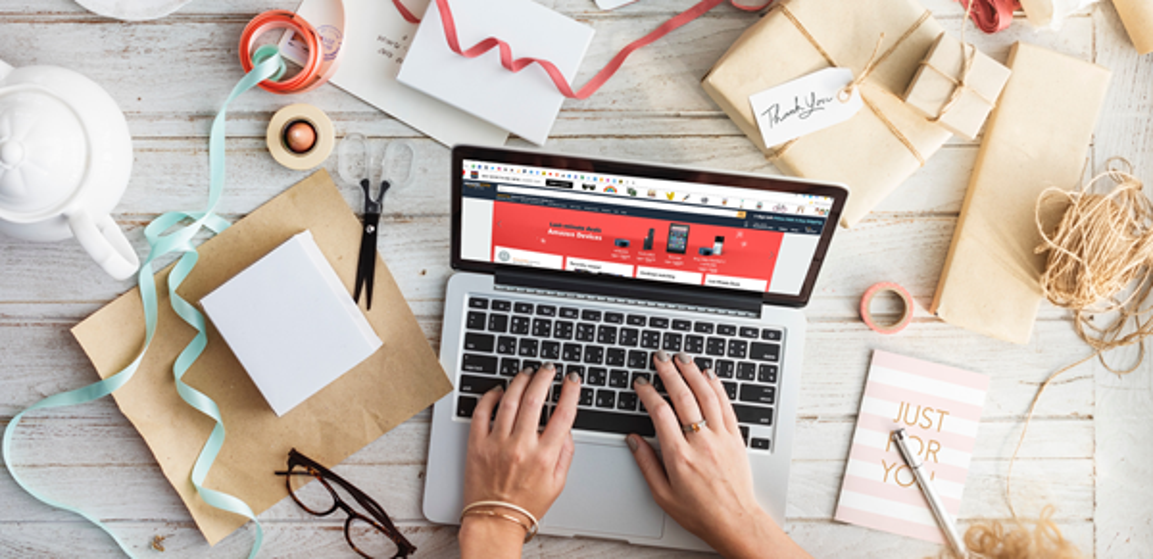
Operator: Would you mind estimating how wide the pink greeting card at column 929, row 438 is? [inches] Return JSON.
Robot: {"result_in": 4.0}
Operator: Determine the length of the gift tag at column 804, row 104. [inches] Return JSON.
Robot: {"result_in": 3.4}
Operator: need width of the gift tag at column 804, row 104
[inches] Return JSON.
Robot: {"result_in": 1.8}
